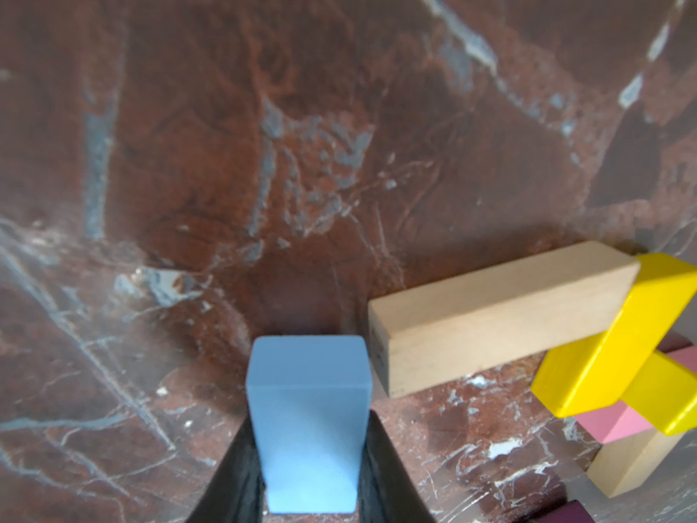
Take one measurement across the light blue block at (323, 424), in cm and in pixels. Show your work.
Physical size ≈ 2.8 cm
Edges: (252, 424), (367, 424)
Apparent size = 367 - 252 = 115 px
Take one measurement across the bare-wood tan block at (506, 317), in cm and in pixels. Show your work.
Physical size ≈ 2.7 cm
Edges: (491, 267), (519, 358)
Apparent size = √((519 - 491)² + (358 - 267)²) = 95 px
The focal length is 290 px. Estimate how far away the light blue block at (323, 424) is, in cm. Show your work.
Depth = focal length · physical size / apparent size = 290 · 2.8 / 115 = 7.1 cm
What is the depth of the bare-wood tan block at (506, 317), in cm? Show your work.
Depth = focal length · physical size / apparent size = 290 · 2.7 / 95 = 8.2 cm
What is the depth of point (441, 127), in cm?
6.6
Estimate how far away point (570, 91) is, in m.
0.07
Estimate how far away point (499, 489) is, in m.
0.17
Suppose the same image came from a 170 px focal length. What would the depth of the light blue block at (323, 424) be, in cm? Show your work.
Depth = focal length · physical size / apparent size = 170 · 2.8 / 115 = 4.1 cm
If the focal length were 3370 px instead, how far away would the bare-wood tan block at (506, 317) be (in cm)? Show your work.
Depth = focal length · physical size / apparent size = 3370 · 2.7 / 95 = 95.8 cm
